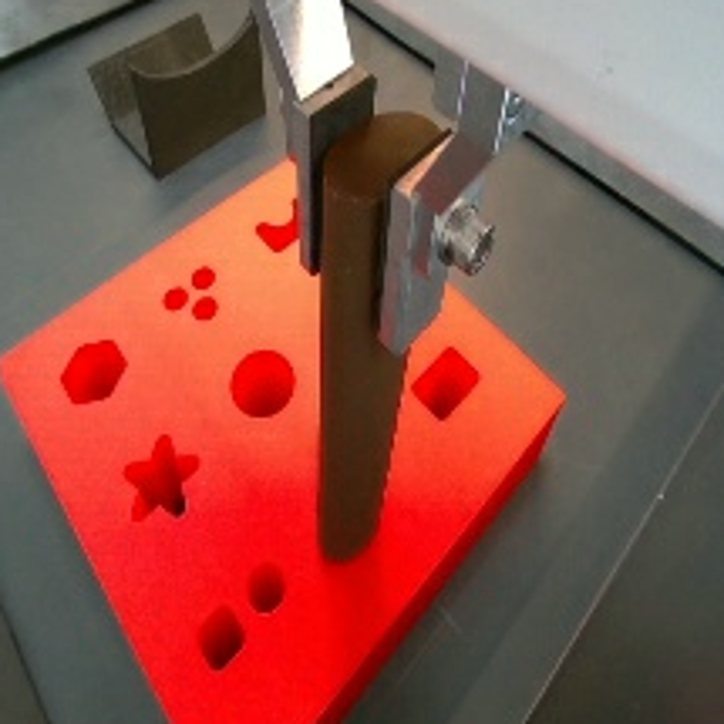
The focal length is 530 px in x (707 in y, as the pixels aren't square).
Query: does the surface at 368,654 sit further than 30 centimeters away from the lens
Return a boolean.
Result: false
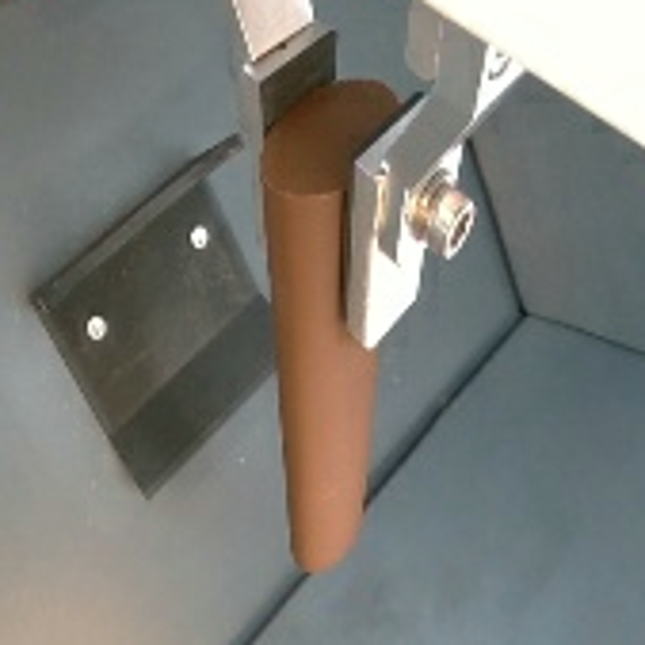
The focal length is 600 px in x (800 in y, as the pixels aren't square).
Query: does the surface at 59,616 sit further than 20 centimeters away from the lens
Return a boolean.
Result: true
